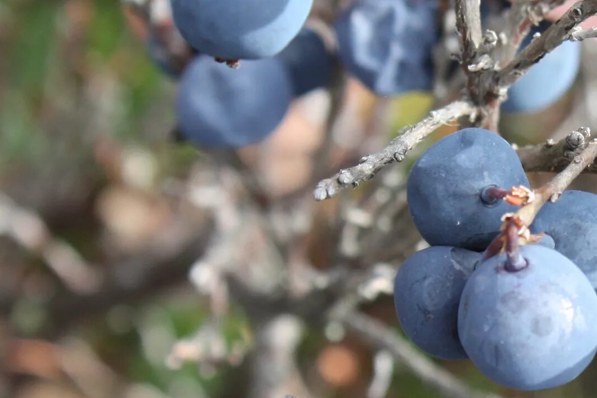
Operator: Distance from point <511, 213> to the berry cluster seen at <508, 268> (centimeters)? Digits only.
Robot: 0.4
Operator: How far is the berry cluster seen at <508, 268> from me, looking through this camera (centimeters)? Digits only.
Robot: 8.7
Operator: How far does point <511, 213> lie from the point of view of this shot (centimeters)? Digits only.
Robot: 9.0
